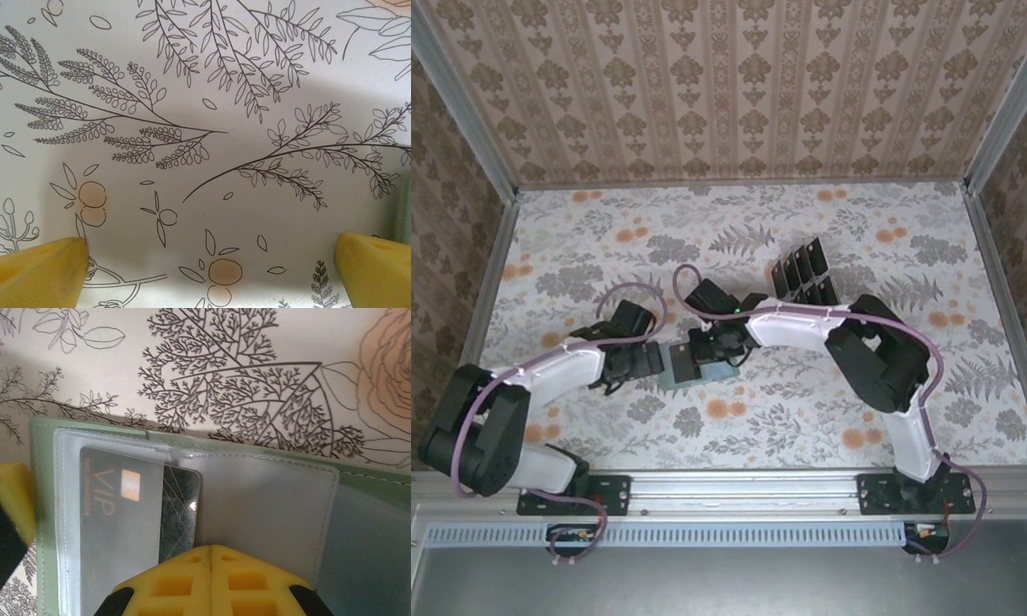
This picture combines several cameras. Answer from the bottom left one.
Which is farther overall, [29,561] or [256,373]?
[29,561]

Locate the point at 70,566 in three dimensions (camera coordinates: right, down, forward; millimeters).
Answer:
(-71, 54, 128)

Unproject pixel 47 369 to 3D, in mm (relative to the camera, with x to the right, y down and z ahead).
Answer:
(-73, -42, 113)

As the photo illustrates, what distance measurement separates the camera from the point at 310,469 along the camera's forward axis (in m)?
0.078

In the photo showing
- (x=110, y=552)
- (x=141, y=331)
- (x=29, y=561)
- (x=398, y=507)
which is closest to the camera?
(x=398, y=507)

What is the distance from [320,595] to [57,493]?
12.0 cm

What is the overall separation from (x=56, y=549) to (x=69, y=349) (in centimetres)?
9.7

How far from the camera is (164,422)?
0.096 meters

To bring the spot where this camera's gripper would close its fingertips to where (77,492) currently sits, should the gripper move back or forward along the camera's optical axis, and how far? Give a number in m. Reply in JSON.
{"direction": "forward", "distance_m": 0.023}

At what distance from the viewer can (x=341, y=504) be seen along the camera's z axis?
7.7 centimetres

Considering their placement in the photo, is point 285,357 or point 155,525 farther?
point 155,525

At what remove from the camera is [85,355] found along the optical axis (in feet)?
0.341

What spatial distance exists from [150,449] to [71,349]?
0.057 metres

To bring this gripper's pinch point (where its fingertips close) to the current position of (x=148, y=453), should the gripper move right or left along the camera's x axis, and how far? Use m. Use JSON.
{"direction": "left", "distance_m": 0.024}

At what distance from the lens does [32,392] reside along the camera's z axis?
0.119m

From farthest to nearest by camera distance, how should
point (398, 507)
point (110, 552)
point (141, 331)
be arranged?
1. point (110, 552)
2. point (141, 331)
3. point (398, 507)

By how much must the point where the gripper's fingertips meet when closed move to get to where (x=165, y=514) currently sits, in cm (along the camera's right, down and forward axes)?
(-1.8, -1.5, 0.6)

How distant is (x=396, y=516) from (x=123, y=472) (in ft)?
0.315

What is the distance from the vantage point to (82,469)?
0.113m

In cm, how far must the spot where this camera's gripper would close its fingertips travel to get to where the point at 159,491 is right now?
3.2

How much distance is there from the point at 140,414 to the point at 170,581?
6.2cm

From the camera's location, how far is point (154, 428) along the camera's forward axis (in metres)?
0.098

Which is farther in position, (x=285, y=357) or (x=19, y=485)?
(x=19, y=485)

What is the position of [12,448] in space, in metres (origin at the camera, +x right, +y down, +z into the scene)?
(-0.103, -0.007, 0.130)

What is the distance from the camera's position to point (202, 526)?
9.5cm

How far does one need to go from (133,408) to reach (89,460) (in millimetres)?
32

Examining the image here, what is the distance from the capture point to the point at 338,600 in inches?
3.26
